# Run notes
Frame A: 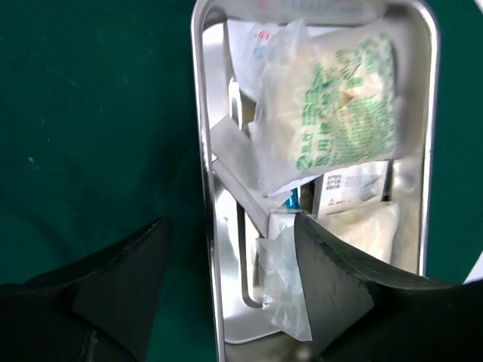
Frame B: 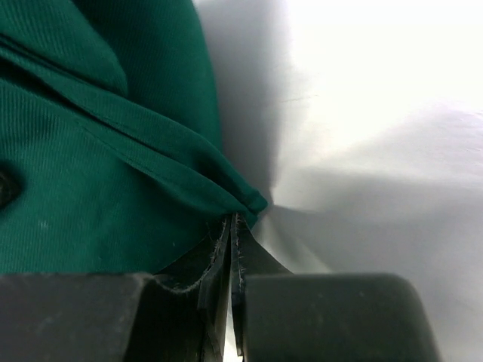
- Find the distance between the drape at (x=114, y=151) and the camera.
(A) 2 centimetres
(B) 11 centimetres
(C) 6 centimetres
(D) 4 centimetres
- B
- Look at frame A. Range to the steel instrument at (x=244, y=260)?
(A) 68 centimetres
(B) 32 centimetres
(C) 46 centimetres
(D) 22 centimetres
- D
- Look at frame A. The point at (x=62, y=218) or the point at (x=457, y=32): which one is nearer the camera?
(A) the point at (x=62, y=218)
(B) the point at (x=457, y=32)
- A
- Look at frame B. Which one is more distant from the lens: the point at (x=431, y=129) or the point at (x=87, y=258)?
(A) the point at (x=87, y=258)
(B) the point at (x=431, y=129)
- A
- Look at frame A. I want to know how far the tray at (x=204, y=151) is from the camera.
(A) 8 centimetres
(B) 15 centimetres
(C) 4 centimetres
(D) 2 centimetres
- B
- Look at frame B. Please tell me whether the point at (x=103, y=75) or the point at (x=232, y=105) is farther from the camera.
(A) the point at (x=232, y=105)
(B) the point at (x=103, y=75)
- A
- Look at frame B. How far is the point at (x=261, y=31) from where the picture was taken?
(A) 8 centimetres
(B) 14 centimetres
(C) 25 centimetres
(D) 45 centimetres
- B
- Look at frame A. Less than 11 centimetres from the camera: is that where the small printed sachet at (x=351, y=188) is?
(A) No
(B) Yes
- A
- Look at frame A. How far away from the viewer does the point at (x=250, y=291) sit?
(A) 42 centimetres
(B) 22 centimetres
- B
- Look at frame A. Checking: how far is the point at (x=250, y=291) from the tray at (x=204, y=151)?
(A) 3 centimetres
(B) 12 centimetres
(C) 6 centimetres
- B
